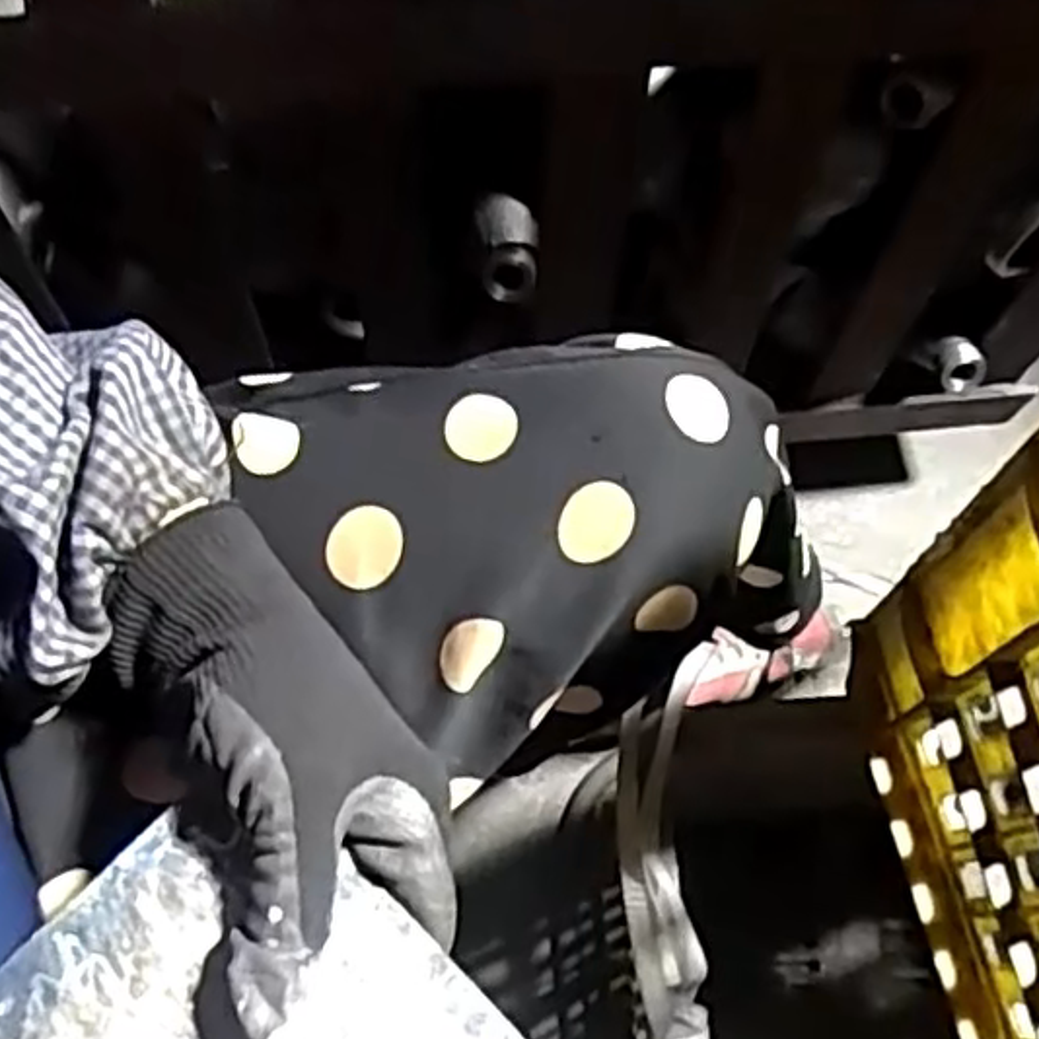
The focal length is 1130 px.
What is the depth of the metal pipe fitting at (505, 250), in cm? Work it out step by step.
Edges: (504, 193), (504, 307)
True span ≈ 5.5 cm
Span in pixels = 307 - 193 = 114 px
Distance = focal length × true span / span in pixels = 1130 × 5.5 / 114 = 54.5 cm
